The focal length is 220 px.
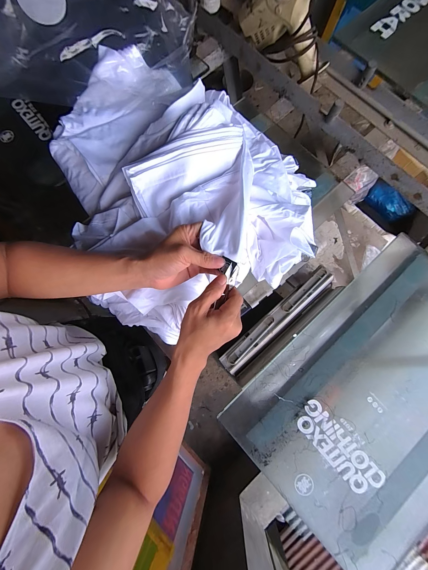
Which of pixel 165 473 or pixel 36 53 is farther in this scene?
pixel 36 53

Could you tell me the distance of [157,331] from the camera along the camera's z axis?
1.404 feet

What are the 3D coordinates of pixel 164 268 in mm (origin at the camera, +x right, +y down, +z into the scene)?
(-68, -23, 303)

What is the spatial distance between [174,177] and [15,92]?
1.397 feet

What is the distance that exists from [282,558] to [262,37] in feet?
9.509

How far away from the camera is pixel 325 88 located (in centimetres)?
64.2

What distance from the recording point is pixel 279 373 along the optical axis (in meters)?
0.469

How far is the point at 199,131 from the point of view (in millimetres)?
395

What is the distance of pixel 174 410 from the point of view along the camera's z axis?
1.031 feet

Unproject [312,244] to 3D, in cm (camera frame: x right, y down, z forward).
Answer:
(21.6, -9.0, 48.5)

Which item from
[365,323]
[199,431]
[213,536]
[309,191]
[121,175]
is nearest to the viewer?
[121,175]

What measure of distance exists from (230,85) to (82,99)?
2.451 ft

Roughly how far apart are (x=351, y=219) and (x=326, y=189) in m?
0.780

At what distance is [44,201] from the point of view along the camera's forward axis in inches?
63.80

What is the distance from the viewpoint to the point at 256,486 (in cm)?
98.4

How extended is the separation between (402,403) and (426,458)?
108 mm

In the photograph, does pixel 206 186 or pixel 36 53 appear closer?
pixel 206 186

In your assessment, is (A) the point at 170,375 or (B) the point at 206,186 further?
(B) the point at 206,186

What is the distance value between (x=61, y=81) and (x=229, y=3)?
66.7 centimetres

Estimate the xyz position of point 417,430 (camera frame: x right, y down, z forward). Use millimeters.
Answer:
(408, 293, 444)

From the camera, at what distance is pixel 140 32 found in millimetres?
480

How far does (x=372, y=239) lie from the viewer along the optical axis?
3.753 feet

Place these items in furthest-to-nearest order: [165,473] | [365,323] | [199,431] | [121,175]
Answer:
[199,431] → [365,323] → [121,175] → [165,473]
